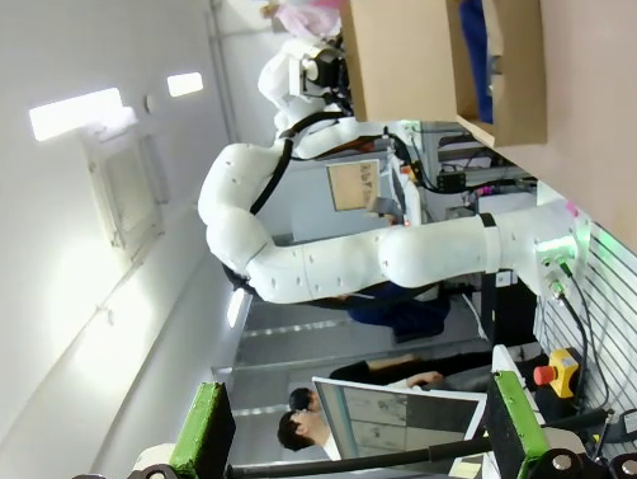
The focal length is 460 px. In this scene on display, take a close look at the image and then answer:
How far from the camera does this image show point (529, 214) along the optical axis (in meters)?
0.843

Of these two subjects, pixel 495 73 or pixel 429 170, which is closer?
pixel 495 73

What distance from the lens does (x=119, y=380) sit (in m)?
2.582

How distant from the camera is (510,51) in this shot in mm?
553

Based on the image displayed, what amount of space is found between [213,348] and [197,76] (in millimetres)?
2755

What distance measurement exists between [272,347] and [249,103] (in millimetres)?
3199

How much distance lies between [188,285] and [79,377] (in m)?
1.719

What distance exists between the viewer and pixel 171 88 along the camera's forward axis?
384.1cm

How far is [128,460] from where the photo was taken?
2500 millimetres

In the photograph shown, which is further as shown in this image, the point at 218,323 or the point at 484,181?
the point at 218,323

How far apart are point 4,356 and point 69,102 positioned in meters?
1.452

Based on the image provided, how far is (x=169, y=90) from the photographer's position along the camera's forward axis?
3.799 metres

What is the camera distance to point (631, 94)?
1.243 ft

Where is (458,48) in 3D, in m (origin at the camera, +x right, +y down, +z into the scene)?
(0.239, -0.332, 0.728)

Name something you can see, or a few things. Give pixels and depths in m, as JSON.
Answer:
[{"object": "blue pouch", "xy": [472, 38], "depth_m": 0.638}, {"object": "box", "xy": [501, 62], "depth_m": 0.559}]

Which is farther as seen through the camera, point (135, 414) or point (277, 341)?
point (277, 341)

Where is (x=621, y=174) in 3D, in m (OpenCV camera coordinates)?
(0.331, -0.076, 0.429)

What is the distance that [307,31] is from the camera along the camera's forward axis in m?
4.248
